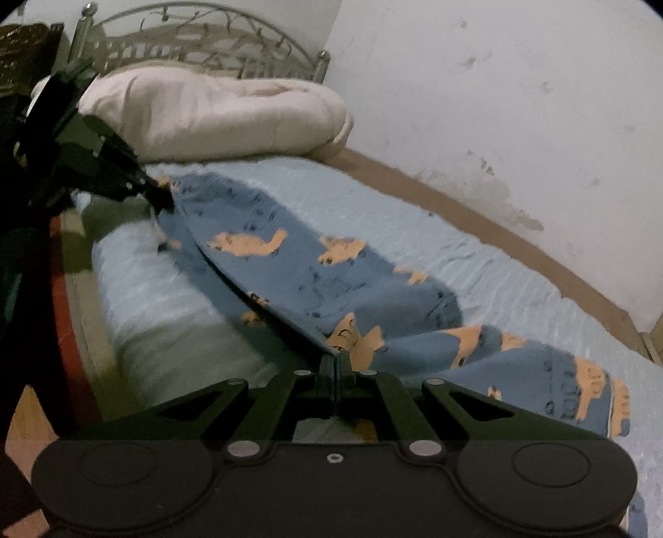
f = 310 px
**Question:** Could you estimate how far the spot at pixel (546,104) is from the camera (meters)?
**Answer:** Somewhere near 0.964 meters.

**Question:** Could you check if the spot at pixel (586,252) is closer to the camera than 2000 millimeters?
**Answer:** yes

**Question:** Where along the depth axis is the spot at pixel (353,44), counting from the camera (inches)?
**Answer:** Close to 58.3 inches.

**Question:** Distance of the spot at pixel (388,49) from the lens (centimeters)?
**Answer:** Somewhere near 135.8 centimeters.

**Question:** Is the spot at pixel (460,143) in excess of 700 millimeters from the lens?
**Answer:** yes

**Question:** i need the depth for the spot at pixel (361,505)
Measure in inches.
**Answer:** Estimated at 1.6 inches.

